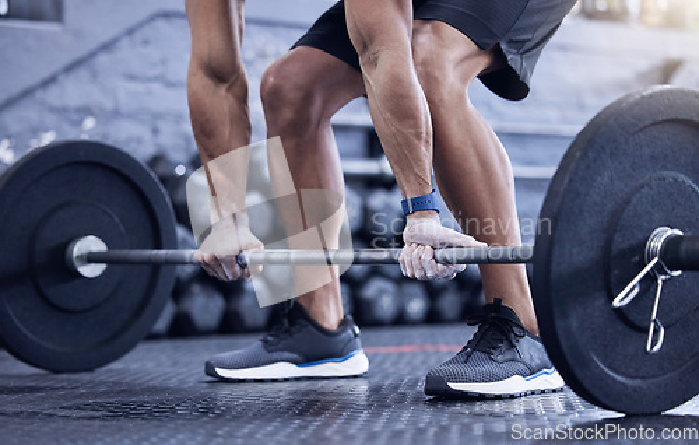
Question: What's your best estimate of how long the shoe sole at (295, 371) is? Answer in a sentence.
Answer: I'd put the shoe sole at (295, 371) at 29 centimetres.

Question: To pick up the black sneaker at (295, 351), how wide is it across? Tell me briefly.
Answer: Best guess: 13 centimetres.

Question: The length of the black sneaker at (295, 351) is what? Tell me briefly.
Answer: close to 28 centimetres

